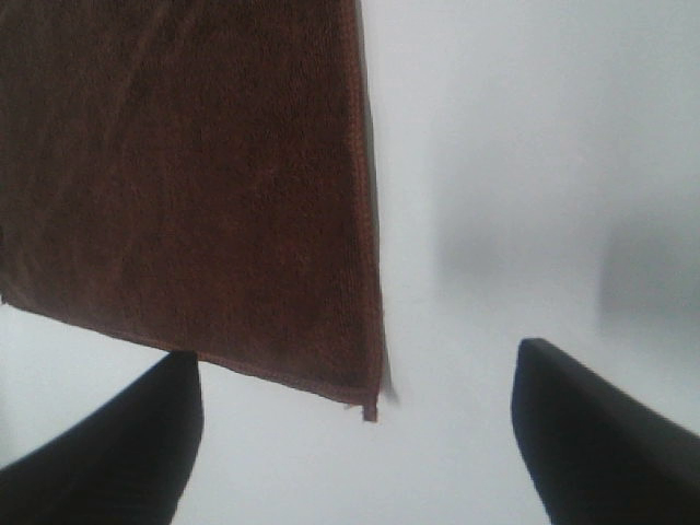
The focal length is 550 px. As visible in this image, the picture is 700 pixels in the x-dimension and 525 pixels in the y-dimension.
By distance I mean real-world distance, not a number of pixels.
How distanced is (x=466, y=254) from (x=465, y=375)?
0.037 m

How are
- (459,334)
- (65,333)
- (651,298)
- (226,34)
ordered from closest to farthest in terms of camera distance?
(651,298)
(459,334)
(226,34)
(65,333)

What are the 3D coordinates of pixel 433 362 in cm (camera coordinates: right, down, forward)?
(2.6, 3.7, 17.1)

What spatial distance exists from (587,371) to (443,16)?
0.100 m

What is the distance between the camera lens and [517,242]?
14.7cm

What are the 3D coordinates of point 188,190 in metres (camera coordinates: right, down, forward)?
(-0.067, -0.022, 0.229)

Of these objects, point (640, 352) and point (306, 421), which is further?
point (306, 421)

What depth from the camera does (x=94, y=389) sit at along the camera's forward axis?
318mm

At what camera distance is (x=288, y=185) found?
19.4 cm

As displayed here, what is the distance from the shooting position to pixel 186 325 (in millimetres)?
249

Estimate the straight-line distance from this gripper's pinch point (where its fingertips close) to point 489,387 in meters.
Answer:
0.058

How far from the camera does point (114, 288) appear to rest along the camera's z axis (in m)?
0.282

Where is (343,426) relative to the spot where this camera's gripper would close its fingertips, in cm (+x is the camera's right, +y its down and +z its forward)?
(-0.2, 3.5, 7.9)

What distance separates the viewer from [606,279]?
5.33 inches

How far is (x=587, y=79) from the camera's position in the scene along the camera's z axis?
5.14 inches

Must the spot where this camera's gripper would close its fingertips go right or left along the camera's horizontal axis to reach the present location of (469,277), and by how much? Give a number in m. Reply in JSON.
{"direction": "right", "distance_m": 0.034}

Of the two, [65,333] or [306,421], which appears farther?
[65,333]

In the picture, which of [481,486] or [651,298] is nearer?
[651,298]

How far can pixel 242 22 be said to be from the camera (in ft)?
0.635

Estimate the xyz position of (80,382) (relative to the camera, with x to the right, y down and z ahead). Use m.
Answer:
(-0.161, 0.082, 0.329)

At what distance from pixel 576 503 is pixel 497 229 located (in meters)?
0.074

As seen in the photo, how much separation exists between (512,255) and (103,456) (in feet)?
0.359

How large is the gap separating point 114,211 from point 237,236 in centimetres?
8.9

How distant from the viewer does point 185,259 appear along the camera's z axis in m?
0.240

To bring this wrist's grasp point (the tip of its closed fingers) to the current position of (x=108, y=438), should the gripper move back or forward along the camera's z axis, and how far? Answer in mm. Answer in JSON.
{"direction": "back", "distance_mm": 38}

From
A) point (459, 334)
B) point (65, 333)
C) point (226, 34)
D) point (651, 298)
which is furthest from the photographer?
point (65, 333)

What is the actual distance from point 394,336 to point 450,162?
0.196ft
